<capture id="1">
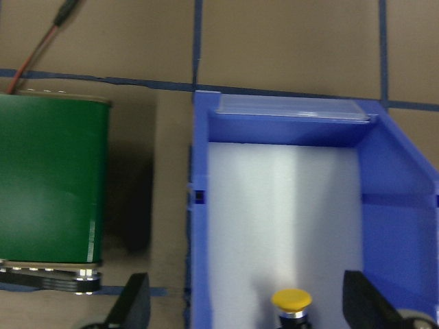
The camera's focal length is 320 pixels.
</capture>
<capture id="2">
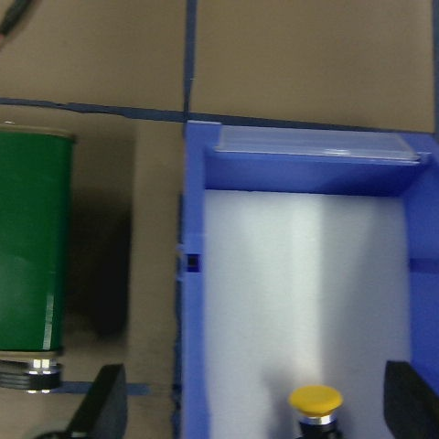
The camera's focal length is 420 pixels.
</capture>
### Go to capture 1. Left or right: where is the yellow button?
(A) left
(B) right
(B)

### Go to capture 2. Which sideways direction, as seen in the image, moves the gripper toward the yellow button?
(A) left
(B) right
(B)

